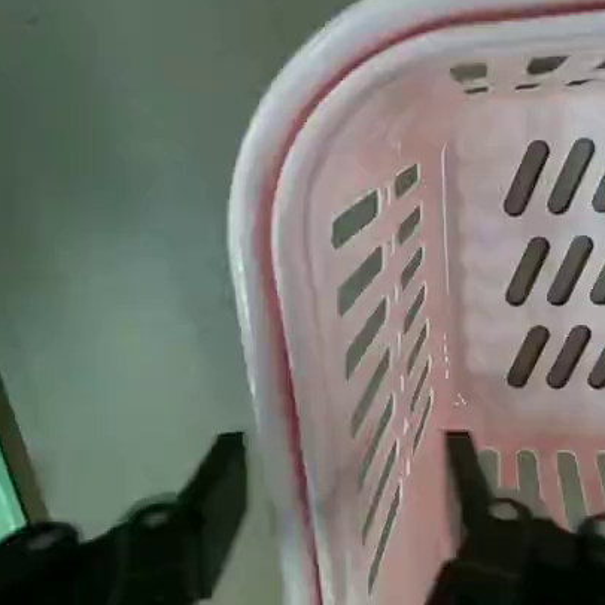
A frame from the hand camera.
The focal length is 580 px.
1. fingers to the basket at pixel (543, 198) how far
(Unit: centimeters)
~14.2cm
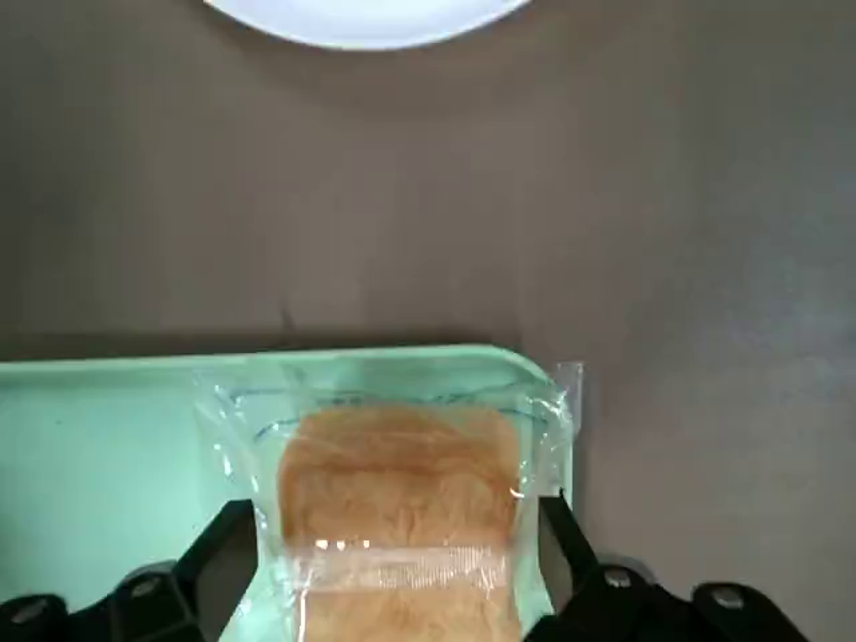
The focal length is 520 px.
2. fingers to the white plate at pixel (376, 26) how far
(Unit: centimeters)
~15.1cm
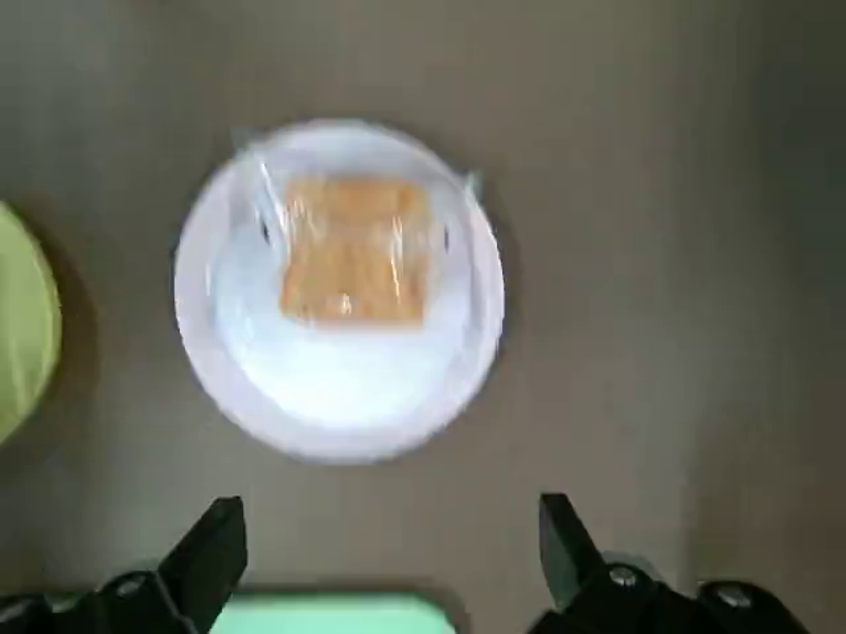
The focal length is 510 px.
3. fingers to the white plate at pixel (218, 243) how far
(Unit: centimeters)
~20.5cm
